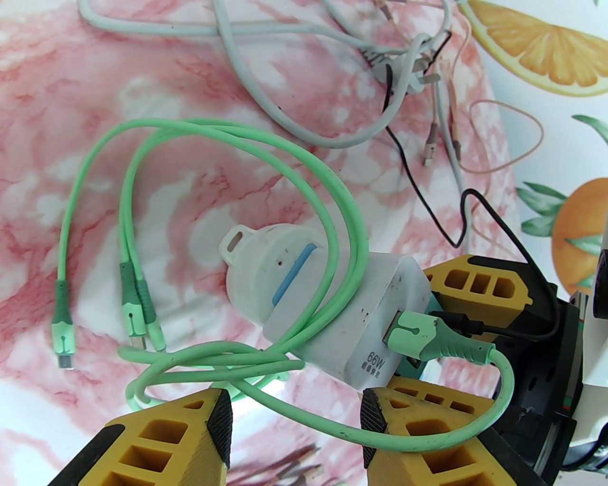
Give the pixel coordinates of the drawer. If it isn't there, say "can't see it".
can't see it

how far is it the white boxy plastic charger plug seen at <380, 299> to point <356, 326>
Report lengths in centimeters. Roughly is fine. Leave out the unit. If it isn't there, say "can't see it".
1

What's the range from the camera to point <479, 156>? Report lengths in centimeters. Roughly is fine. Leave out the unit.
32

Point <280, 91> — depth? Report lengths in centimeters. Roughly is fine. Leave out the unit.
17

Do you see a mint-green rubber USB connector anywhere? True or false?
true

